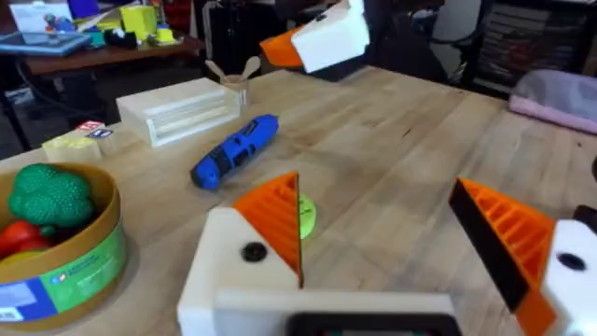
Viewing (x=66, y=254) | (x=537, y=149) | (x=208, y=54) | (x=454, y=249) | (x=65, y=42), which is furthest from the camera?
(x=208, y=54)

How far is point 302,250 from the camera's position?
15.80 inches

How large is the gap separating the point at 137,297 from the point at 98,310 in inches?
1.36

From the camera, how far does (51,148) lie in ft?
1.678

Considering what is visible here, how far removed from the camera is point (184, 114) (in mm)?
616

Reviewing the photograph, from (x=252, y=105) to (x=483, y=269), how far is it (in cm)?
54.3

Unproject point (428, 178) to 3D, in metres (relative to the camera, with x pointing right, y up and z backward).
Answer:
(0.214, -0.012, -0.549)

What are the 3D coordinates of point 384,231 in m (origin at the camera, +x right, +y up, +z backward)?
(0.114, -0.078, -0.436)

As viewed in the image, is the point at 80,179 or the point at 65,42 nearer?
the point at 80,179

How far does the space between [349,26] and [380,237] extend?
259mm

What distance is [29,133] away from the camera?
2298 mm

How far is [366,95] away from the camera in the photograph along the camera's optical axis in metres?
0.854

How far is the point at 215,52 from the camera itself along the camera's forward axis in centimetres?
285.8

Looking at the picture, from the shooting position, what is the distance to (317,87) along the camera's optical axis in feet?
2.908

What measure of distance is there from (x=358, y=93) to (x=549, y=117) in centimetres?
43.1

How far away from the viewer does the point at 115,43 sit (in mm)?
1468

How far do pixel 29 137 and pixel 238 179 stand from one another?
2.419 metres

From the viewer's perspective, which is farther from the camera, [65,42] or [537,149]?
[65,42]

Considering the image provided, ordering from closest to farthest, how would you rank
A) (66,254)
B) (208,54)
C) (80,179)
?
1. (66,254)
2. (80,179)
3. (208,54)

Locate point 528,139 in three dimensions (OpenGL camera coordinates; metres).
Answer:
(0.473, 0.065, -0.691)

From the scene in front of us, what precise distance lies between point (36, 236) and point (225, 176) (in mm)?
248

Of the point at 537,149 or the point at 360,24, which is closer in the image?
the point at 360,24

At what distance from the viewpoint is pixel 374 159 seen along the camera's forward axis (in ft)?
1.939
